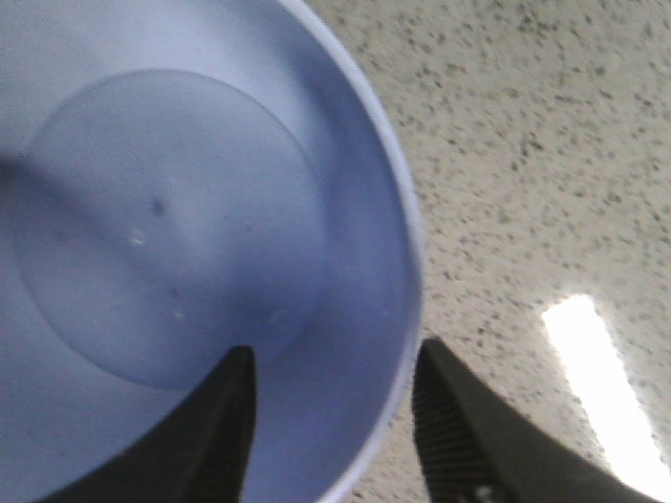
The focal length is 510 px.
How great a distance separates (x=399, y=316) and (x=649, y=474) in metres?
0.144

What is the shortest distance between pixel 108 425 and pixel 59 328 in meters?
0.039

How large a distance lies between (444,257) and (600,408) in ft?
0.261

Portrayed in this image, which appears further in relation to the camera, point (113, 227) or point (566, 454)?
point (113, 227)

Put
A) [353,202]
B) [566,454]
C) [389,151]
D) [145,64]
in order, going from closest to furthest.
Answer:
[566,454] → [389,151] → [353,202] → [145,64]

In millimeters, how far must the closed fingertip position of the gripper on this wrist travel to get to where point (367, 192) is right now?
45

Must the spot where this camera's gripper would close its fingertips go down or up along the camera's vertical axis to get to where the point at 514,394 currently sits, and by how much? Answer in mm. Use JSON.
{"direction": "down", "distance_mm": 24}

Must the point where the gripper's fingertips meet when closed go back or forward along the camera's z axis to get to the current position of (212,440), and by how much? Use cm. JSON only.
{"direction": "back", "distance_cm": 4.1}

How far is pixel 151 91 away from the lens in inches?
6.55

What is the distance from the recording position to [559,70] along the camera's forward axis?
173mm

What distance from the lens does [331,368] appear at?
0.146 meters

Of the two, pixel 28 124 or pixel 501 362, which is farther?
pixel 501 362

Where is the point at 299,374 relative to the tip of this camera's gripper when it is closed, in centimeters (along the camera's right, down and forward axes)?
(-1.3, 0.9, 4.1)

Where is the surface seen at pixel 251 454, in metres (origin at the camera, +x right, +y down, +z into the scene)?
(-0.018, 0.043, 0.103)

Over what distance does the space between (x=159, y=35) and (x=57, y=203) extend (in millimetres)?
67

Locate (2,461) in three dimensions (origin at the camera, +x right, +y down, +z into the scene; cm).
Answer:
(-9.3, 6.1, 14.3)

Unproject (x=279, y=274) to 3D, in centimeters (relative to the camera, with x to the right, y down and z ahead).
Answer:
(-2.0, 1.1, 17.4)

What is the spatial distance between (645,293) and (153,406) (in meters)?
0.173

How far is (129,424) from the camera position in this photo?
167 millimetres

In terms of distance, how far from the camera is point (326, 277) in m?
0.168

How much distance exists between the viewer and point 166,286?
0.179m

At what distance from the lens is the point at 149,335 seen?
179 mm

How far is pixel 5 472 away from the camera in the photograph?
5.53 inches

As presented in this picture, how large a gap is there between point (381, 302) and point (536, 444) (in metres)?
0.058

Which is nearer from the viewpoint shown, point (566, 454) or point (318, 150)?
point (566, 454)

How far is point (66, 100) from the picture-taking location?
0.546 feet

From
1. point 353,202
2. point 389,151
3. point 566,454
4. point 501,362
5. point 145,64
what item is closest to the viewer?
point 566,454
